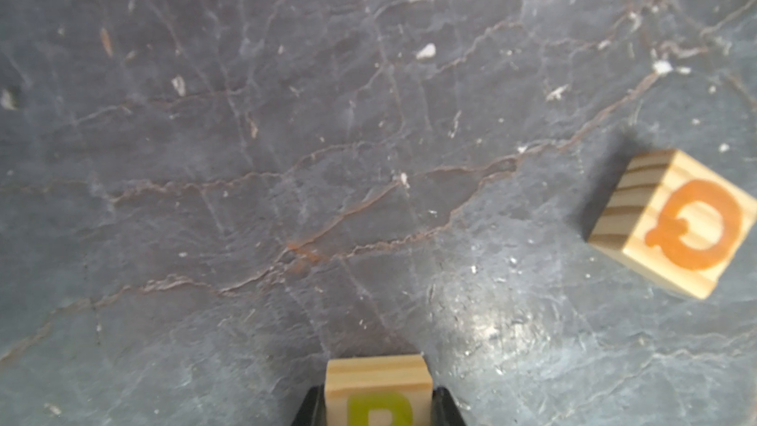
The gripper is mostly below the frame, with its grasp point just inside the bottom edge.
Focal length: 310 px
Input: vertical offset of the wooden block at column 675, row 222 from the tool axis in the tool frame?
Output: Around 2.1 inches up, I think.
Input: How deep is the wooden block at column 675, row 222 relative to the fingertips, in the gripper's pointing direction?
Output: 0.5 inches along the approach axis.
Input: To grab the wooden block at column 675, row 222, do I steer left or right?
Output: Right, judging by the image.
